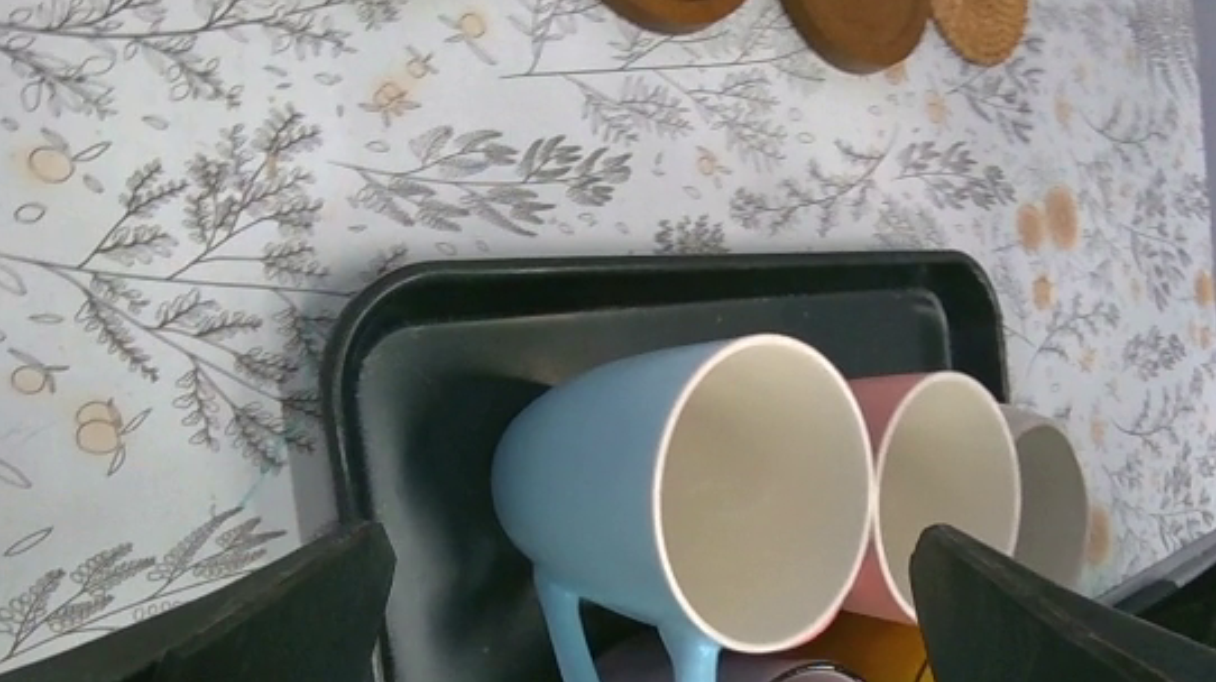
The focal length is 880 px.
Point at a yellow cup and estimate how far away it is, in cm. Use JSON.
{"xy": [880, 651], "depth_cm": 31.3}
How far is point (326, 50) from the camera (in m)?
0.259
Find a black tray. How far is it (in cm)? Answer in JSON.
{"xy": [443, 351], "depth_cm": 28.0}
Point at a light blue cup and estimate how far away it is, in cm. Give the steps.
Pixel: (687, 490)
Endpoints: (541, 602), (871, 472)
Span in the image = sqrt((871 - 541)**2 + (602 - 472)**2) = 355 px
True span ~ 10.8 cm
Depth = focal length * true span / span in the image = 880 * 10.8 / 355 = 26.8 cm
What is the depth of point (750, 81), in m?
0.370
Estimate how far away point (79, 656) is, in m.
0.088
